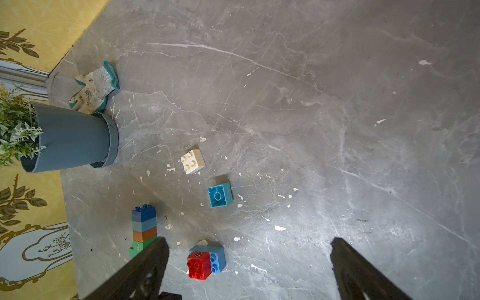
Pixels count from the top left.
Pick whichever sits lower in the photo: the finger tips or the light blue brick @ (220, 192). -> The finger tips are lower in the photo.
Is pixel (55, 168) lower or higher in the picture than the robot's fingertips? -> Pixel (55, 168) is higher in the picture.
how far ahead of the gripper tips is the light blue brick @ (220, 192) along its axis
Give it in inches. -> Roughly 6.1 in ahead of the tips.
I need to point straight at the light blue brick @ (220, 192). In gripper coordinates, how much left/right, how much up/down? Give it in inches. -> It's 1.6 in left and 3.6 in down.
